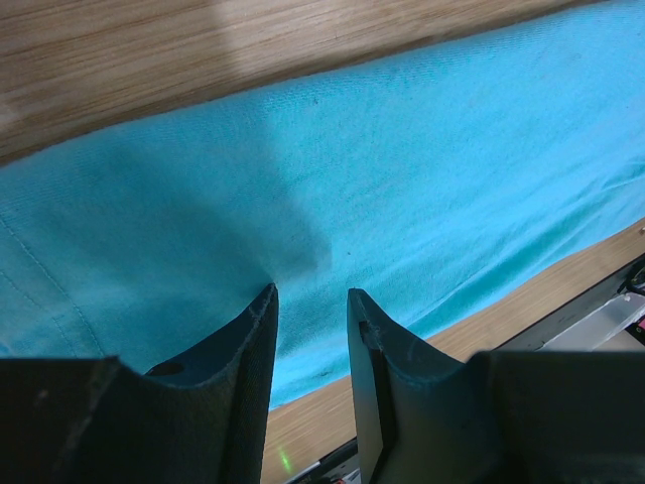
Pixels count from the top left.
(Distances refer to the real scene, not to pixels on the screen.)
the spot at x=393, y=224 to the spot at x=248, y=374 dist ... 10 cm.
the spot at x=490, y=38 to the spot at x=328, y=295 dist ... 11 cm.
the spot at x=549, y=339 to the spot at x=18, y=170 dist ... 63 cm.
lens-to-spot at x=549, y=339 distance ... 56 cm.
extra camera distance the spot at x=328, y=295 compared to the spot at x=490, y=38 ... 5 cm.
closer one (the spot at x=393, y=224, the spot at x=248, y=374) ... The spot at x=248, y=374.
